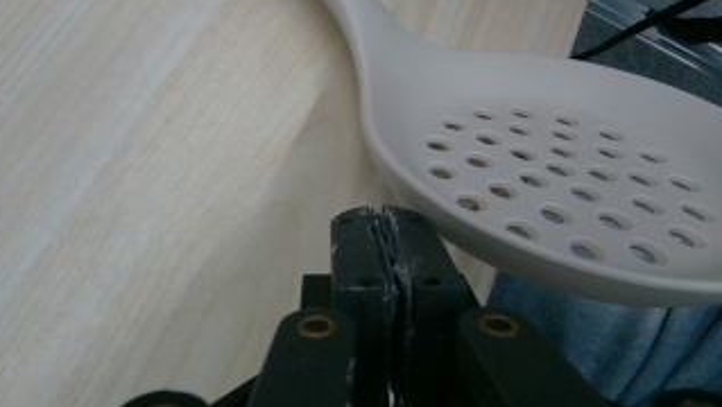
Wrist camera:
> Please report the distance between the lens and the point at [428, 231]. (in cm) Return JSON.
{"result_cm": 9.3}
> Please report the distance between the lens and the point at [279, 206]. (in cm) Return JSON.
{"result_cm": 13.4}
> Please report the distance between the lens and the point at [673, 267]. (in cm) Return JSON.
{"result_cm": 9.8}
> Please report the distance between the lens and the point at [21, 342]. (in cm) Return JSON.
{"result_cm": 10.8}
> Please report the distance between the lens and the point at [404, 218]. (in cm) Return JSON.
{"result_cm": 9.8}
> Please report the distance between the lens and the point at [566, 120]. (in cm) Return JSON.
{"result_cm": 14.6}
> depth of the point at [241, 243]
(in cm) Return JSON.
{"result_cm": 12.8}
